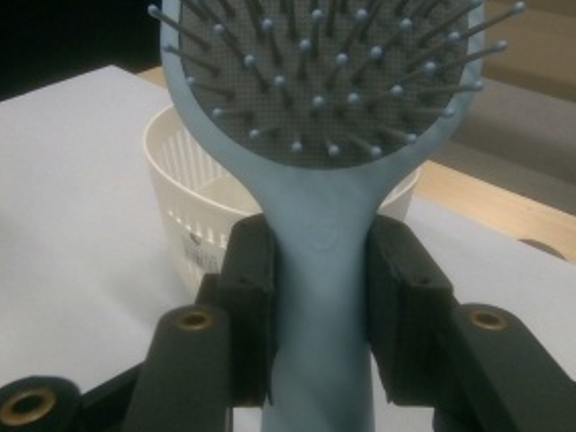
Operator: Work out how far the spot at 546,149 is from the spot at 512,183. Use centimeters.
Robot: 35.7 cm
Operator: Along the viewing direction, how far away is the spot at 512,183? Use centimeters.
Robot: Roughly 160.9 cm from the viewpoint.
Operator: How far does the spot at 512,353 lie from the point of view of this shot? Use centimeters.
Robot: The spot at 512,353 sits about 6.2 cm away.
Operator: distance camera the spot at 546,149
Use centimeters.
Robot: About 181.7 cm.
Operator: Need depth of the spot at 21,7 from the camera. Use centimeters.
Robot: 68.4 cm.
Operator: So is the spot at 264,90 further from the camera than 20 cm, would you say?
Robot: no
